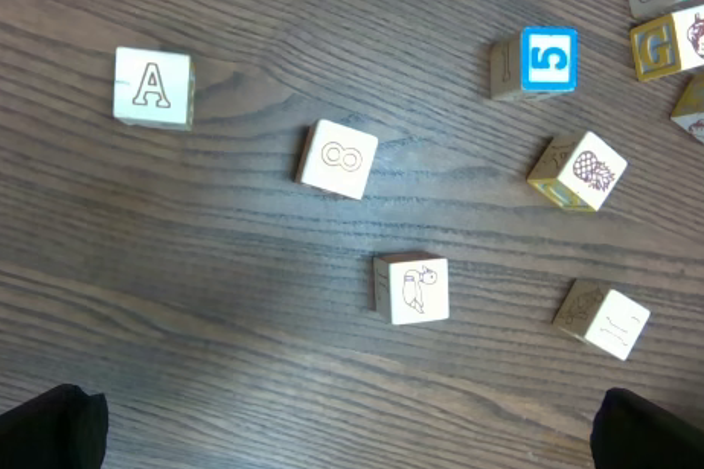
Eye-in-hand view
- Which way should I slide the crop box to centre the white-faced cube located at column 153, row 73, left or right?
- Left.
- Would pushing the white-faced cube located at column 153, row 73 to the right, as seen from the camera, move it toward the owl cube located at column 579, row 169?
- Yes.
- Cropping slivers off the image's upper edge, which object is lost sooner, the white-faced cube located at column 153, row 73 or the owl cube located at column 579, row 169?
- The white-faced cube.
- If the owl cube located at column 579, row 169 were dragged vertically to the bottom of the photo, would the bottom-right quarter contain it?
- Yes.
